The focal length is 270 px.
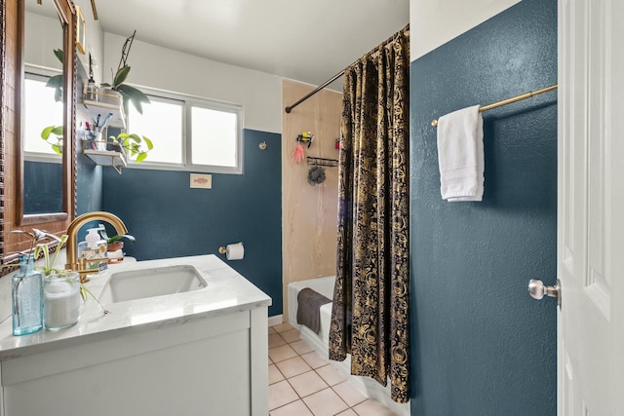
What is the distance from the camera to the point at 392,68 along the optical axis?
155 centimetres

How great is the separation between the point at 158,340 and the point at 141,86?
2.11 m

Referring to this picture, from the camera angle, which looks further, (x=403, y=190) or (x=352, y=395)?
(x=352, y=395)

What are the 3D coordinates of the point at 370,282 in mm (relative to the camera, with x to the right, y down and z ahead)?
(344, 439, 1575)

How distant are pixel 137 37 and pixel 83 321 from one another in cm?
220

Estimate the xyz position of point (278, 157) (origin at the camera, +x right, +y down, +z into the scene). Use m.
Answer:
(-0.34, -0.51, 2.66)

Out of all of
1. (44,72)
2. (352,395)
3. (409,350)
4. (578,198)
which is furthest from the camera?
(352,395)

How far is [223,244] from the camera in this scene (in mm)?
2406

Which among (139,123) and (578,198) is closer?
(578,198)

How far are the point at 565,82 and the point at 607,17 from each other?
311 millimetres

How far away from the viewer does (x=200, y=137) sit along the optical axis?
239 centimetres

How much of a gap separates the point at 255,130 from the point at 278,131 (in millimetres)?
230

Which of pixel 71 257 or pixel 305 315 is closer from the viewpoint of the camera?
pixel 71 257

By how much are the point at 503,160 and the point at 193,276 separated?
1407 millimetres

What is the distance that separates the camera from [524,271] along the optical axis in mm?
902

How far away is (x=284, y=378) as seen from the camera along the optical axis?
1842 millimetres

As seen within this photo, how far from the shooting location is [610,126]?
0.31 meters

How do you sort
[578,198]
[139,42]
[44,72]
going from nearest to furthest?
1. [578,198]
2. [44,72]
3. [139,42]

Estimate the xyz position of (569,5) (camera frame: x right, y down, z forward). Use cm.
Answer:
(52, -41, 54)

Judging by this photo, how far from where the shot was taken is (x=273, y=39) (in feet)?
6.70

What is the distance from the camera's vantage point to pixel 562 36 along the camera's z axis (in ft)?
1.99

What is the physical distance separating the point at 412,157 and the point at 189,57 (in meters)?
2.07

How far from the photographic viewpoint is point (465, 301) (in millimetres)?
1084
